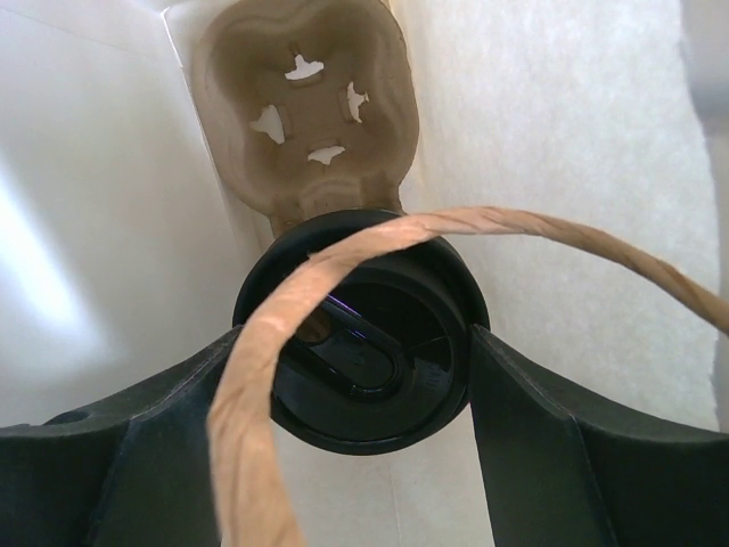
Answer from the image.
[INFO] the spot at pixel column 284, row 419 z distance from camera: 147 mm
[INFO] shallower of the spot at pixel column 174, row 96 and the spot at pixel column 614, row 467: The spot at pixel column 614, row 467
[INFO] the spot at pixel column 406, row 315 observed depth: 136 mm
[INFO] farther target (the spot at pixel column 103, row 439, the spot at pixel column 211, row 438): The spot at pixel column 211, row 438
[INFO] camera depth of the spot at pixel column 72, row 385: 227 mm
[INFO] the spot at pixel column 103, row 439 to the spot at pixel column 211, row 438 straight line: 44 mm
